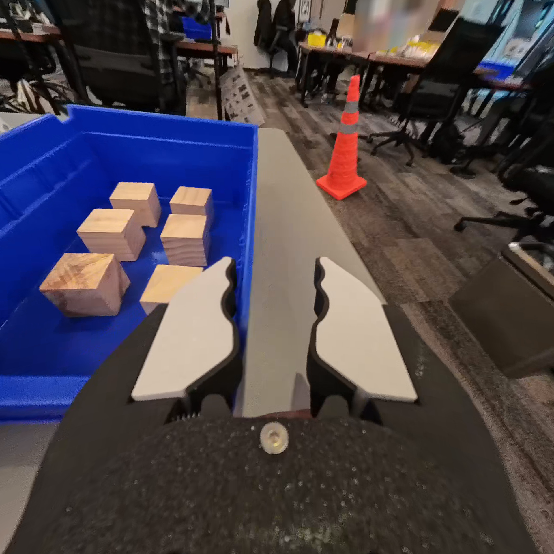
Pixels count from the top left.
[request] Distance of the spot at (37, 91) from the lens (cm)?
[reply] I'd estimate 151.8 cm.
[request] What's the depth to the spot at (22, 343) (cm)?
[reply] The spot at (22, 343) sits about 17.9 cm away.
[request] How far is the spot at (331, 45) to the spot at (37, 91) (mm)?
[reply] Estimated: 3683 mm.
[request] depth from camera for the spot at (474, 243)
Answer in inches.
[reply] The depth is 62.6 in.
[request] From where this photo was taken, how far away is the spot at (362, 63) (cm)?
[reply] That's 207.3 cm.
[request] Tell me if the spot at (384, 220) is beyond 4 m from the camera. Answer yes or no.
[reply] No
